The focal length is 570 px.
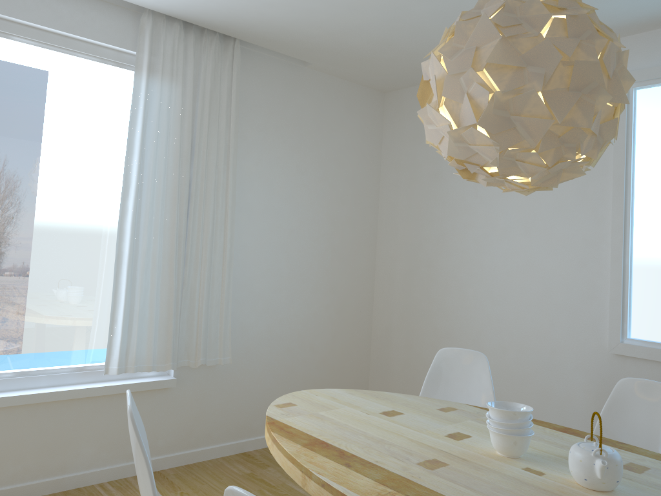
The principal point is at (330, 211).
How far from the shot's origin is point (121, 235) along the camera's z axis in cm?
327

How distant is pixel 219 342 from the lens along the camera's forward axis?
3613 millimetres

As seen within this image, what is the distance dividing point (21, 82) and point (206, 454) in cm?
246

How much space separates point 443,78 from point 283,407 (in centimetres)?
143

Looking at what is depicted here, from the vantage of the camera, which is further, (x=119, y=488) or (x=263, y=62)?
(x=263, y=62)

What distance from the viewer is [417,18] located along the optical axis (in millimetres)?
3221

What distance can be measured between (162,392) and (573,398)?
2431mm

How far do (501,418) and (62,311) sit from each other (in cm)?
242

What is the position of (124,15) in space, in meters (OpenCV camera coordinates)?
(-1.20, -1.14, 3.32)

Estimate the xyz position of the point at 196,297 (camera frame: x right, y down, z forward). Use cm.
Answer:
(-82, 52, 350)

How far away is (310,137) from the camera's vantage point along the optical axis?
13.8 feet

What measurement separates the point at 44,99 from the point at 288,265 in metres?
1.87

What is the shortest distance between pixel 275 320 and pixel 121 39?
6.73ft

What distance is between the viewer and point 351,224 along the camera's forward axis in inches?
176

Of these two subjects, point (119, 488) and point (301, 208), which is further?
point (301, 208)

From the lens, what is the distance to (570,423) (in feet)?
10.9

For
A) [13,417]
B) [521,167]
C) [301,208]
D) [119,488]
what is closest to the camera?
[521,167]

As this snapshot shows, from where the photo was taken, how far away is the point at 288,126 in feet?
13.4

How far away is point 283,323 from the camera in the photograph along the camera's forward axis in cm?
404

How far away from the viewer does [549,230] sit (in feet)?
11.6

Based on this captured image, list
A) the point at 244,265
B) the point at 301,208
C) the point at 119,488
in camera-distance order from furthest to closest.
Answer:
the point at 301,208 > the point at 244,265 > the point at 119,488

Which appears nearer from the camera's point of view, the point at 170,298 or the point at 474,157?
the point at 474,157

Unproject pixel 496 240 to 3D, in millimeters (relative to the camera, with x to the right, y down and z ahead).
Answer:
(1111, 191, 3819)
